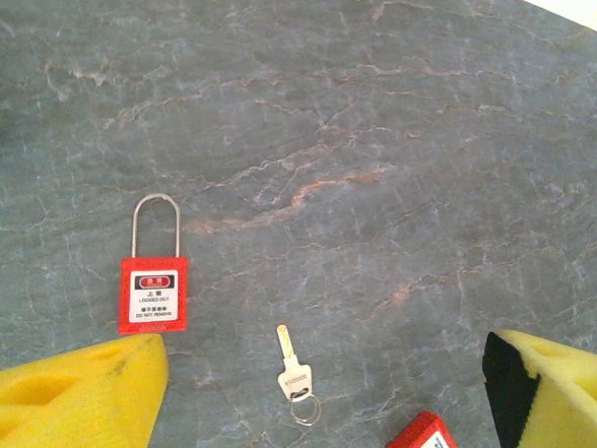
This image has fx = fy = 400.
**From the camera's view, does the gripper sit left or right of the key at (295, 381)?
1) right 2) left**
1)

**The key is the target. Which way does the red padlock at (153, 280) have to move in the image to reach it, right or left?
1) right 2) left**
1)

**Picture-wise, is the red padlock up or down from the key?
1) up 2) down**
1)

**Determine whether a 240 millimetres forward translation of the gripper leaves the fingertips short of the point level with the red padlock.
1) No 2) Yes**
1)

